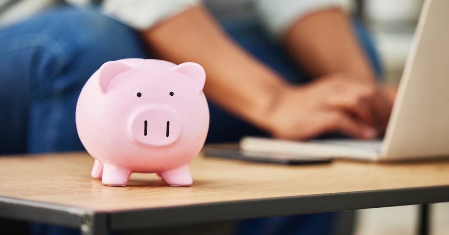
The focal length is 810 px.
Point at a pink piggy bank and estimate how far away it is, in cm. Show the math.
Position in the image: (143, 119)
Endpoints: (81, 141), (205, 97)
Size in the image = √((205 − 81)² + (141 − 97)²) = 132 px
Actual size ≈ 12.3 cm
Depth = focal length × actual size / size in the image = 810 × 12.3 / 132 = 75.5 cm
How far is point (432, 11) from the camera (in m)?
0.865
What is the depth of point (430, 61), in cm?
89.8
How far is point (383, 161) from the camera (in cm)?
97.6
